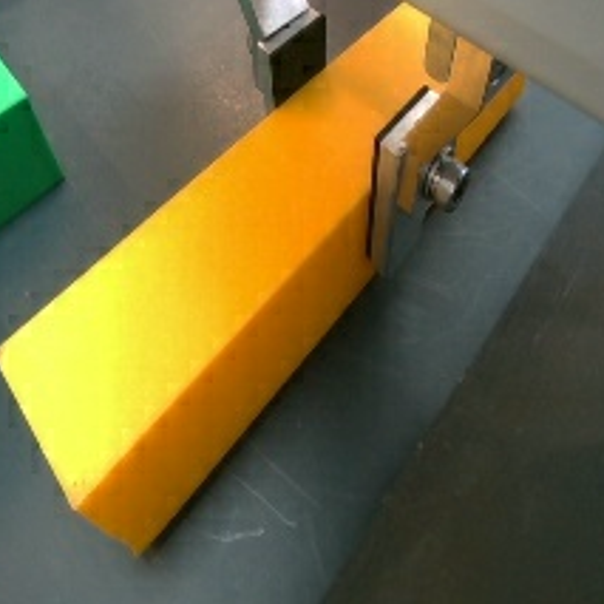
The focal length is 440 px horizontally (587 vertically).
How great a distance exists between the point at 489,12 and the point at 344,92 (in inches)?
2.99

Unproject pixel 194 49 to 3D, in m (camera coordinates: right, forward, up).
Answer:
(-0.051, 0.208, 0.089)

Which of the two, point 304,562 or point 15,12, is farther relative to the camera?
point 15,12

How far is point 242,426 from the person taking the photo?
0.122m

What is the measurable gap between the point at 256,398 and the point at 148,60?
5.71 inches

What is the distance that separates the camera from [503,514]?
0.309 ft

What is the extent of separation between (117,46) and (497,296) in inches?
7.38

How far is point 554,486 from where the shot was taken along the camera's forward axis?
0.299 feet

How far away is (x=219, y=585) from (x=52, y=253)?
0.106 metres

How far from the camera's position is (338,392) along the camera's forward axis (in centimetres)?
14.0

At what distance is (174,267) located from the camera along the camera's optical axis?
0.348 feet

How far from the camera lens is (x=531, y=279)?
14.4cm

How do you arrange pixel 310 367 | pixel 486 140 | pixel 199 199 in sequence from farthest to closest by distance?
1. pixel 486 140
2. pixel 310 367
3. pixel 199 199

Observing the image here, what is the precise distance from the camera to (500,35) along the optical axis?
60mm

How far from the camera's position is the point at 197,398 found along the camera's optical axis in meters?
0.099

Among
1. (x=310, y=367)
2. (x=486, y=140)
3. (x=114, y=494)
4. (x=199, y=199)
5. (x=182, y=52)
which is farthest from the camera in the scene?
(x=182, y=52)

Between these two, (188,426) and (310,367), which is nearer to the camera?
(188,426)

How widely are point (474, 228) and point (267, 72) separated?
8.9cm

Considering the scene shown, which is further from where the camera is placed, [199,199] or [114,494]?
[199,199]

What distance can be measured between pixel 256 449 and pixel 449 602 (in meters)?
0.063

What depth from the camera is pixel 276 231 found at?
109mm

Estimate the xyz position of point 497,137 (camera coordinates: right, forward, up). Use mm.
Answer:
(85, 187, 53)

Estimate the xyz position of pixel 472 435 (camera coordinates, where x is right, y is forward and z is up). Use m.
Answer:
(0.045, 0.115, -0.026)
